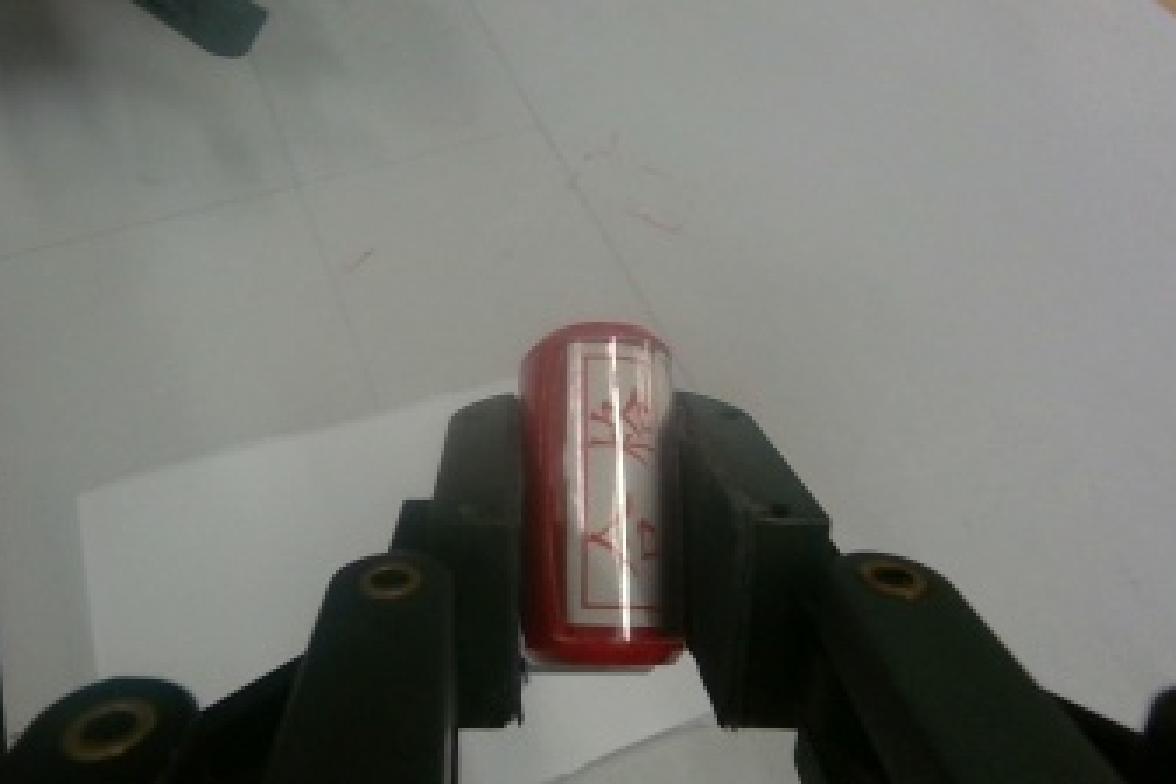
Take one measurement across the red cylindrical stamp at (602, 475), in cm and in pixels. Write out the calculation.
Actual size ≈ 4.2 cm
Edges: (602, 323), (602, 663)
Size in the image = 663 − 323 = 340 px
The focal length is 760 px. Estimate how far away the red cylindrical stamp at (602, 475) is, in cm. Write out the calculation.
Depth = focal length × actual size / size in the image = 760 × 4.2 / 340 = 9.4 cm
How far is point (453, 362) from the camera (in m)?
0.233
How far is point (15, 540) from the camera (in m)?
0.199
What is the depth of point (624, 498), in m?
0.091
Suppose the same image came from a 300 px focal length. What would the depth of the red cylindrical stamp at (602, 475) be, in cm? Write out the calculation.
Depth = focal length × actual size / size in the image = 300 × 4.2 / 340 = 3.7 cm
